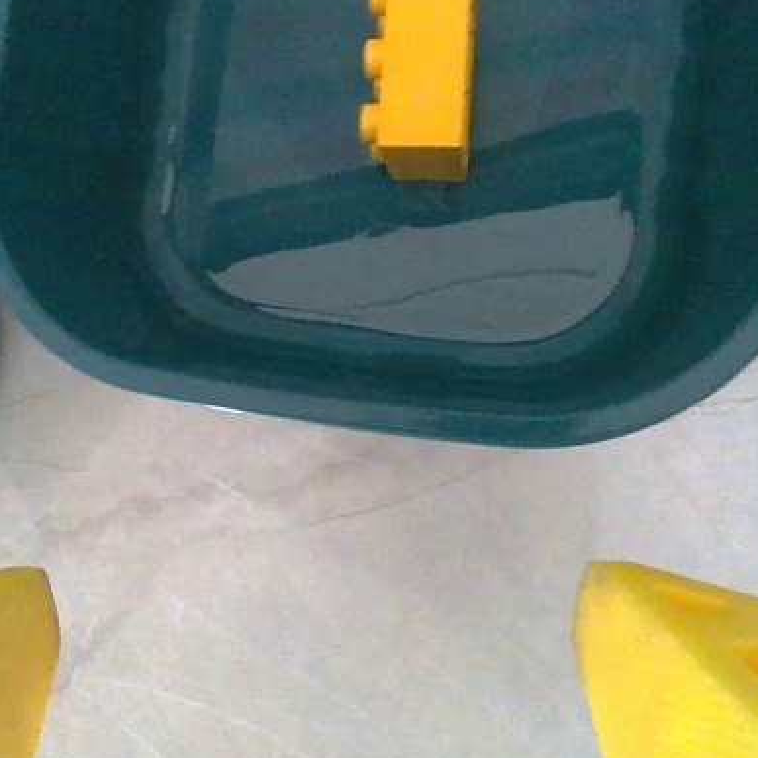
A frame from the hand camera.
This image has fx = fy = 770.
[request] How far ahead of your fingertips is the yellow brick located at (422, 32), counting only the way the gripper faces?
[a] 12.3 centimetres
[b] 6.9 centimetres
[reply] a
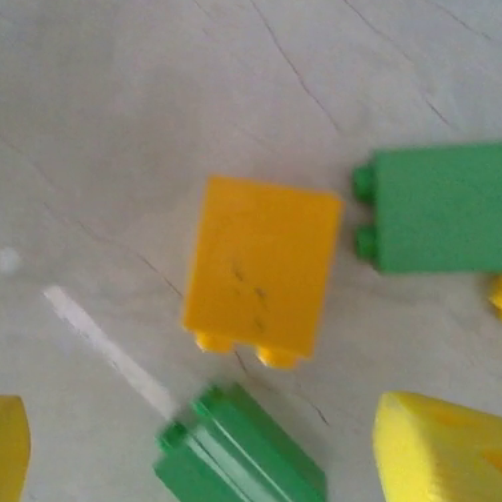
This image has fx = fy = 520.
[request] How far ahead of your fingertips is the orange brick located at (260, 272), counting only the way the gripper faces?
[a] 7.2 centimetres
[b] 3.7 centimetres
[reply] b
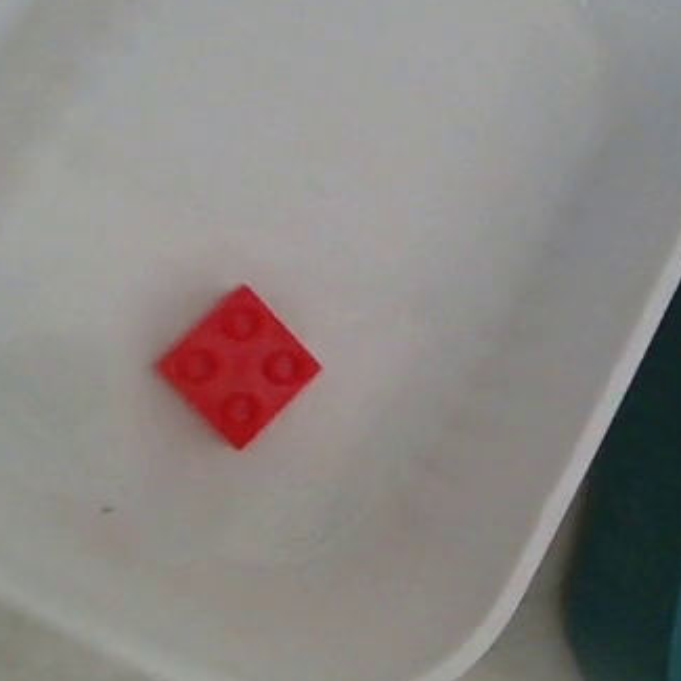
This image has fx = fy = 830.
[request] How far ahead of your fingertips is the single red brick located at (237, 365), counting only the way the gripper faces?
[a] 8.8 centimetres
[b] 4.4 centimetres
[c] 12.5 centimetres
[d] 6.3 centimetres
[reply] c
